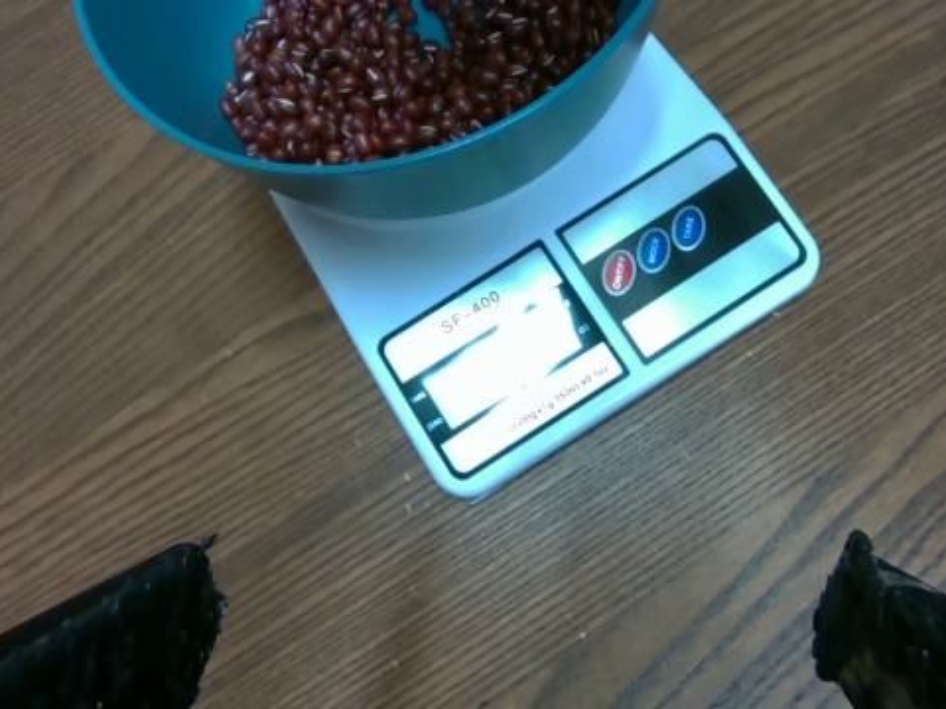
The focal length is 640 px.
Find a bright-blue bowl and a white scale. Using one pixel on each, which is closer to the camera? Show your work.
Bright-blue bowl: at (158, 40), depth ≈ 18.9 cm
White scale: at (531, 304), depth ≈ 21.8 cm
Comparison: 18.9 < 21.8
Closer to the camera: bright-blue bowl
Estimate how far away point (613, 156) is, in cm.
22.5
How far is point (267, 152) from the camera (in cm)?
19.5
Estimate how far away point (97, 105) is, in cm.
28.4
